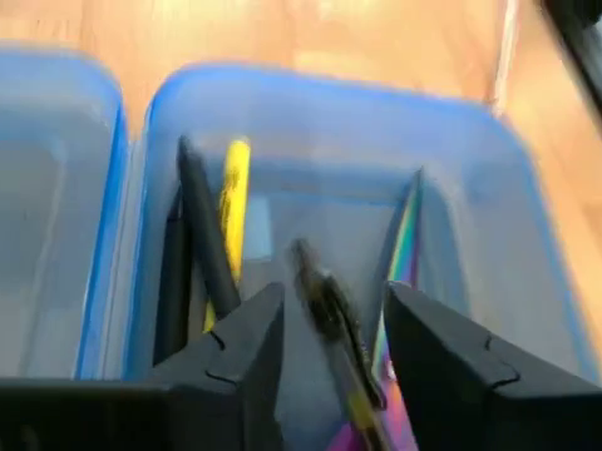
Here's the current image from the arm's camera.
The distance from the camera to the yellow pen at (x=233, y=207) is six inches.
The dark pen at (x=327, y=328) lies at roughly six inches from the camera.
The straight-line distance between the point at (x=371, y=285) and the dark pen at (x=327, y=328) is one inch.
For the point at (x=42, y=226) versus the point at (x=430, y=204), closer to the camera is the point at (x=42, y=226).
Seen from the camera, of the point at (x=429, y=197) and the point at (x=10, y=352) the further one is the point at (x=429, y=197).
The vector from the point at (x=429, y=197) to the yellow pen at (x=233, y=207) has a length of three inches.
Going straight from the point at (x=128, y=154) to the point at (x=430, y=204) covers five inches.
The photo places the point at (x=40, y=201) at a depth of five inches.
